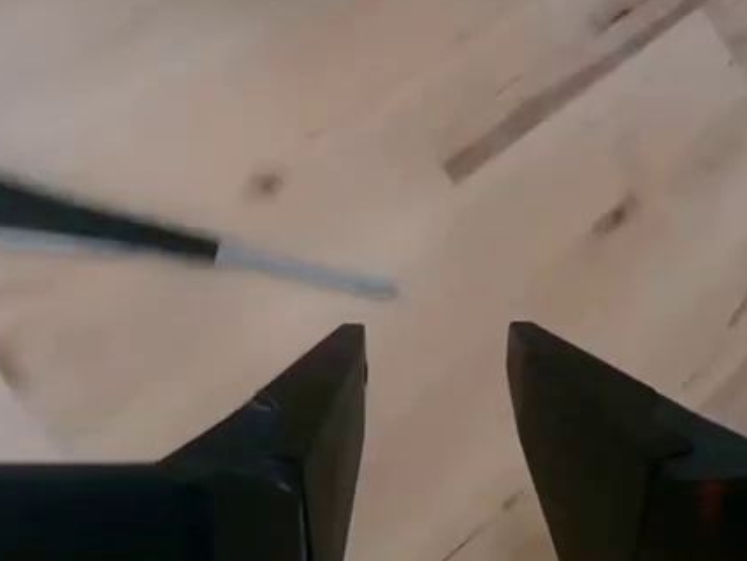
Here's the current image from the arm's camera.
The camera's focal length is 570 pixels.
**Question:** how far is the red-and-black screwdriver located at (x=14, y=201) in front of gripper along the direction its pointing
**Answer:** About 6.8 cm along the axis.

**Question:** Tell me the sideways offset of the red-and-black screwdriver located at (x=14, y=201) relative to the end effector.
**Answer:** Looks like 12.2 cm left.

